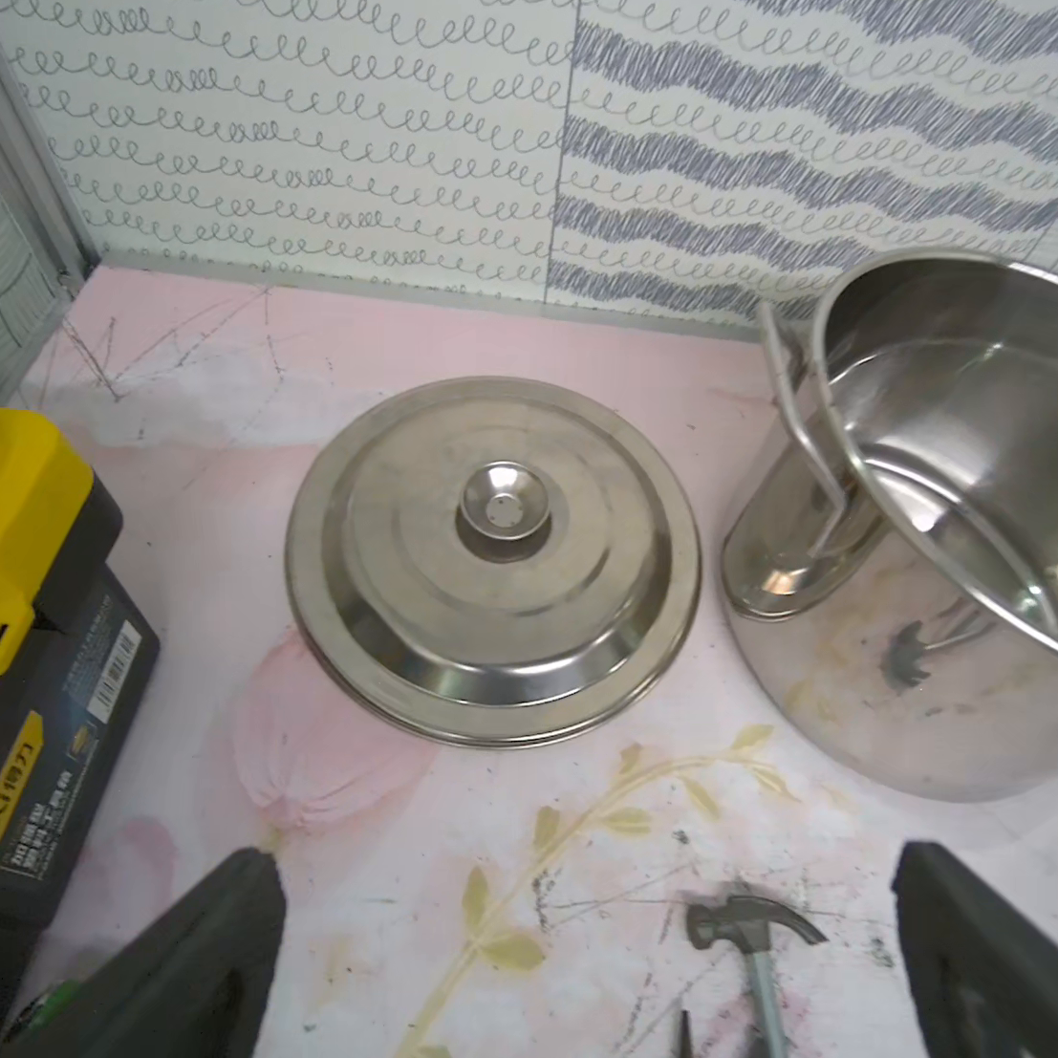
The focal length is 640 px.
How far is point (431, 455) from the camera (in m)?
0.440
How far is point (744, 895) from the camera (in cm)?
32.8
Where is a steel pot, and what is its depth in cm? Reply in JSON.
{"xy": [1041, 553], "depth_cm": 45.6}
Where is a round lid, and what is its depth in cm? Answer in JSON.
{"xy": [493, 542], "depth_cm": 39.3}
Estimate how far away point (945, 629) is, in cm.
26.1
